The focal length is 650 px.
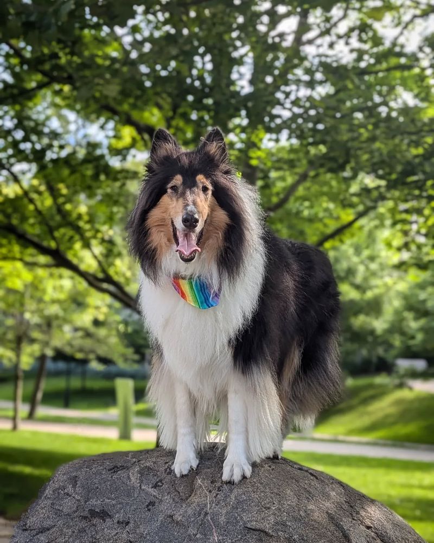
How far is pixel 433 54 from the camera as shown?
9.41m

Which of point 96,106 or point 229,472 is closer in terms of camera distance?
point 229,472

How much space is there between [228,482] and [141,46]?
528cm

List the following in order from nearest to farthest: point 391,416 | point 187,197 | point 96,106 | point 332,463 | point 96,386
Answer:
point 187,197 < point 96,106 < point 332,463 < point 391,416 < point 96,386

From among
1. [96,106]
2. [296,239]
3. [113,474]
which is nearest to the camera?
[113,474]

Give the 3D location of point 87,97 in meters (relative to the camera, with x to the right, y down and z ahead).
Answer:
(-1.60, -2.15, 8.06)

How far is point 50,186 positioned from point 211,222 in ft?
26.0

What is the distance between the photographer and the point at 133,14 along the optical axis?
6711mm

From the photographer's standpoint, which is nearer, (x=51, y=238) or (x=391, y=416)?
(x=51, y=238)

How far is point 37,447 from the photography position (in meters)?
16.0

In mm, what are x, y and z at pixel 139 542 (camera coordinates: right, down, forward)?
(-538, 1869, 4512)

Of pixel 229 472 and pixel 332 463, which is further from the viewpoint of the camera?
pixel 332 463

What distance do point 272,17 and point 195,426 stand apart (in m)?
5.54

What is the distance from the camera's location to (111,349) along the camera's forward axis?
22.3 meters

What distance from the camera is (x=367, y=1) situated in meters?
9.61

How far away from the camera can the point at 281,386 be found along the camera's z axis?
5051 mm

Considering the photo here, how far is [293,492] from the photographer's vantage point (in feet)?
15.2

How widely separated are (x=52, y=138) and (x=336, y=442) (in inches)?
530

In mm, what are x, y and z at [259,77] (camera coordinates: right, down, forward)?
(534, -2465, 8297)

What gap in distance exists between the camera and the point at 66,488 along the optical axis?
5.05 metres

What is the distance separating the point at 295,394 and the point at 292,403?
76 mm

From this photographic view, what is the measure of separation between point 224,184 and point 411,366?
20.9 metres

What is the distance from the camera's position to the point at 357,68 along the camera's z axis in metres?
8.98
